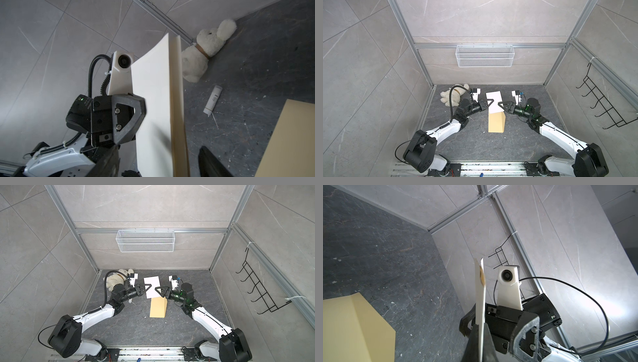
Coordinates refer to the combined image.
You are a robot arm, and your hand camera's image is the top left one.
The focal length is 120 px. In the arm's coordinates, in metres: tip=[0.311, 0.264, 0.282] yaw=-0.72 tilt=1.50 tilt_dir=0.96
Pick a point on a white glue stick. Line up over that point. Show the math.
White glue stick: at (213, 100)
Spot straight below the gripper: (162, 152)
Gap right in the picture ≈ -0.029 m (as if seen from straight overhead; perspective puts the point's pixel right of the landing spot)
Gap up in the picture ≈ 0.244 m
Picture right, in the arm's axes = (cos(yaw), sin(yaw)) = (cos(-0.72), sin(-0.72)) = (0.752, -0.659)
Picture up, in the arm's axes = (-sin(yaw), cos(yaw)) = (0.659, 0.752)
Move = gap right × picture right + gap up × picture up = -0.029 × (0.752, -0.659) + 0.244 × (0.659, 0.752) = (0.139, 0.203) m
Goal = tip + move = (0.311, 0.264) + (0.139, 0.203) = (0.450, 0.467) m
Distance to move = √(0.139² + 0.203²) = 0.246 m
Lined up before the move (within 0.02 m)? 0.246 ≥ 0.02, so no
